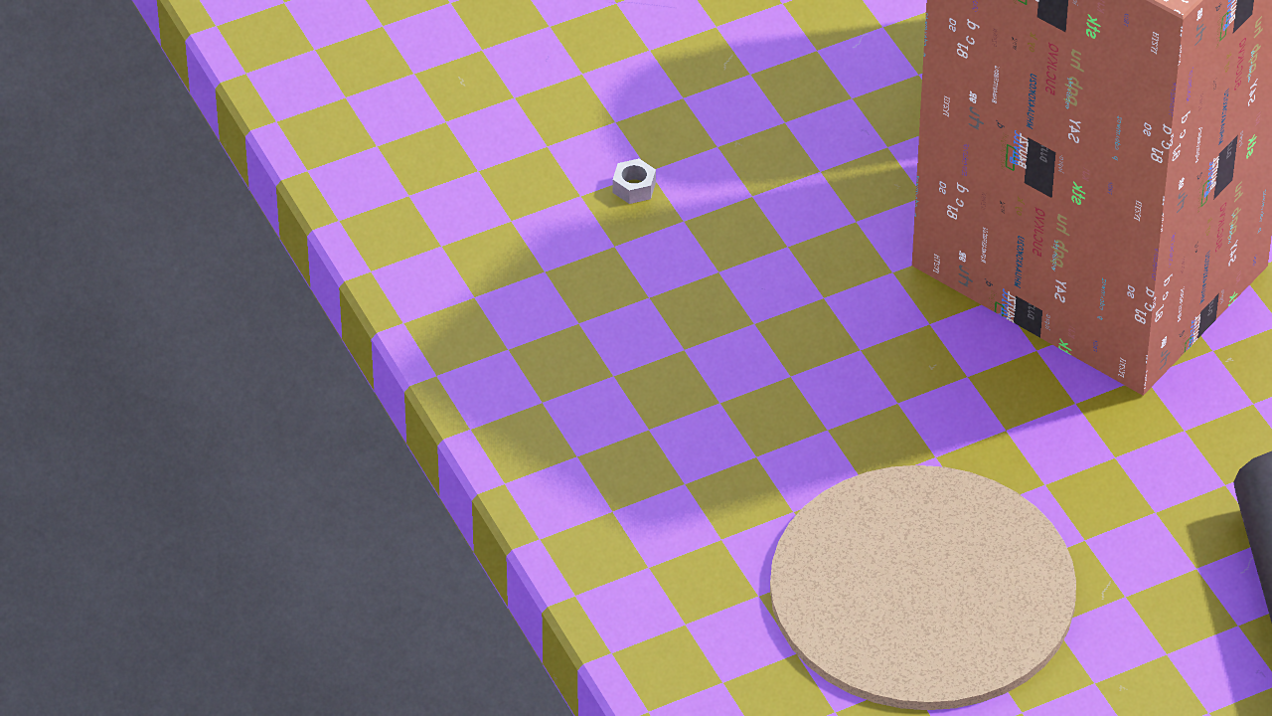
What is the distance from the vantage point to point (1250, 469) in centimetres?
166.7

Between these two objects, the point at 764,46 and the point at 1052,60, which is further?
the point at 764,46

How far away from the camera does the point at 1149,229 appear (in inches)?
65.45

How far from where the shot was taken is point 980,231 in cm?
171.9

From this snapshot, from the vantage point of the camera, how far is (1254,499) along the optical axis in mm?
1661

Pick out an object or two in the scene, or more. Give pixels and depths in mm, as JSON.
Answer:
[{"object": "coaster", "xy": [922, 587], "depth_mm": 1660}]

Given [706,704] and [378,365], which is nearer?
[706,704]

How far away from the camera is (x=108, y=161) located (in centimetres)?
277.6

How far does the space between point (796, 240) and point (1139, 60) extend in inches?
7.26

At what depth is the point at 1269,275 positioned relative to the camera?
175.2 cm

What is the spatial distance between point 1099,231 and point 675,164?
0.562ft

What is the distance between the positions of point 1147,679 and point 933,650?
0.066m

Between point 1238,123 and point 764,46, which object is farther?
point 764,46

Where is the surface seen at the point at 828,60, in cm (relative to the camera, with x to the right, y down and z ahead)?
(6.5, -10.1, 181.8)

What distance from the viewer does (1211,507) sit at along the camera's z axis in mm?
1687

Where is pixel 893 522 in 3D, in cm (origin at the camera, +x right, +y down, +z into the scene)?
(8.0, 5.1, 167.7)

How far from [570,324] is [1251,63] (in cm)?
24.0

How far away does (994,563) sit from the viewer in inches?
65.60
